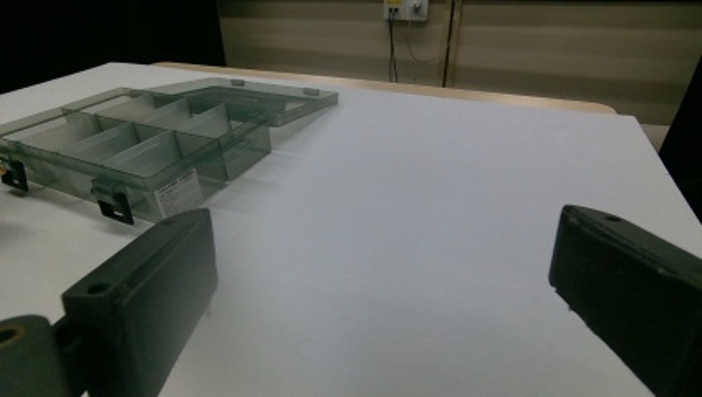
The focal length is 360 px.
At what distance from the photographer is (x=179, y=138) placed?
282 millimetres

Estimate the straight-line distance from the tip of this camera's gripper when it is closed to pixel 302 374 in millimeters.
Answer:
91

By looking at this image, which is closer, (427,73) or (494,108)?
(494,108)

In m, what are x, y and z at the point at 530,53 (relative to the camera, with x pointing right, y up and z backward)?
(0.694, 0.556, -1.376)

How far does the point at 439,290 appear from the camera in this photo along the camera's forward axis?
0.196 meters

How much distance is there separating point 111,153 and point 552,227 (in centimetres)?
33.3

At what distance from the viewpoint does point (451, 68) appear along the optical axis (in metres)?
1.483

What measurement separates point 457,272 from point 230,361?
5.04 inches

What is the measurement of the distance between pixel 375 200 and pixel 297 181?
6.8 centimetres

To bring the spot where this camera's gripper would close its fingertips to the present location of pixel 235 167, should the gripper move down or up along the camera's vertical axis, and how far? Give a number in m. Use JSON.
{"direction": "up", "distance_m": 0.031}

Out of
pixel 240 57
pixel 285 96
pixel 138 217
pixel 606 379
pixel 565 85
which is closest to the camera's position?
pixel 606 379

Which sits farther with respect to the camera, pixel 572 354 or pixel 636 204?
pixel 636 204

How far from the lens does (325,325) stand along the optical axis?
17.9 cm

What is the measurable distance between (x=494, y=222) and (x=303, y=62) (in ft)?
5.176

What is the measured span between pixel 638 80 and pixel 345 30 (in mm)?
1136

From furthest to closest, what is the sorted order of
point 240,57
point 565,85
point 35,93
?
1. point 240,57
2. point 565,85
3. point 35,93

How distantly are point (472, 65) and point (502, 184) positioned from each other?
135.1 centimetres

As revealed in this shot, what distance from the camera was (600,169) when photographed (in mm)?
292

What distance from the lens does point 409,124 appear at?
14.90 inches

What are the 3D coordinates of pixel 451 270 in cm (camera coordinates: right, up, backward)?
(5.8, -4.2, -20.7)

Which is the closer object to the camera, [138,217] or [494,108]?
[138,217]

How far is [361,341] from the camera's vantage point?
0.172 meters

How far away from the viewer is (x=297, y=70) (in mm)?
1684

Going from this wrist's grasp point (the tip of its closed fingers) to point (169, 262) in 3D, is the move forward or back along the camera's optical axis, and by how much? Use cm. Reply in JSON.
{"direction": "back", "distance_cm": 4.3}

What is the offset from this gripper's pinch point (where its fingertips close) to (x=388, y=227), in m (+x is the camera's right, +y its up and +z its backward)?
(0.016, -0.013, -0.128)

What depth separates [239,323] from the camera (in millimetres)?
182

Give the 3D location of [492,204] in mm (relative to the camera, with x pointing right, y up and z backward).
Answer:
(102, -4, -259)
